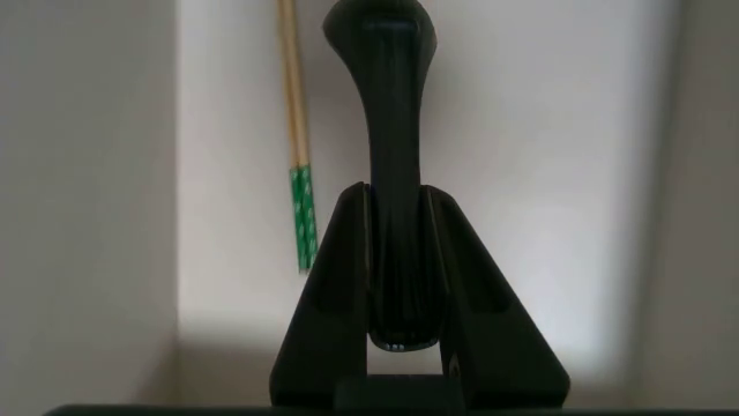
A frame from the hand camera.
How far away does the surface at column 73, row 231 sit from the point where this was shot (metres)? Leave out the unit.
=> 0.183
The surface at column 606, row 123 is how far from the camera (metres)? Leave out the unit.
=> 0.239
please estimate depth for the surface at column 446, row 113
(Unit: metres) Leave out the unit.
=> 0.247
